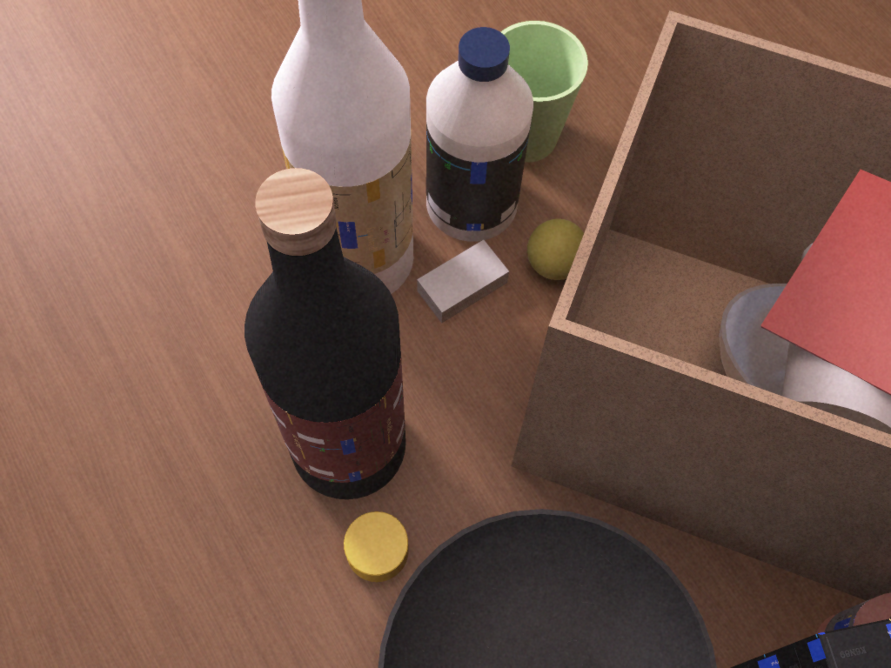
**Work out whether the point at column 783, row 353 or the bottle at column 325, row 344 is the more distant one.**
The point at column 783, row 353.

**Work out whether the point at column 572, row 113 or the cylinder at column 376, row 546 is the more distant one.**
The point at column 572, row 113.

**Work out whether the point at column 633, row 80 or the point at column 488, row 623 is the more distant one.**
The point at column 633, row 80.

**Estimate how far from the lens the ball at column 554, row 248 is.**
0.680 m.

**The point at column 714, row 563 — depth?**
0.634 m.

